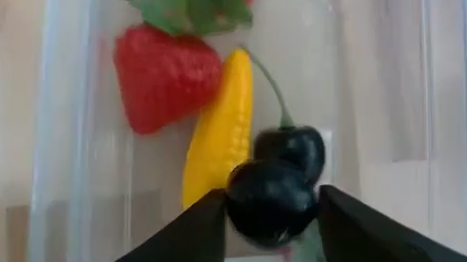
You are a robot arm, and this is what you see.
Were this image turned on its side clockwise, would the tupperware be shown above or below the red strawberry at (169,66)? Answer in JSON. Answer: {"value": "below"}
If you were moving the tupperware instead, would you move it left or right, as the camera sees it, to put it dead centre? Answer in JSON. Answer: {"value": "left"}
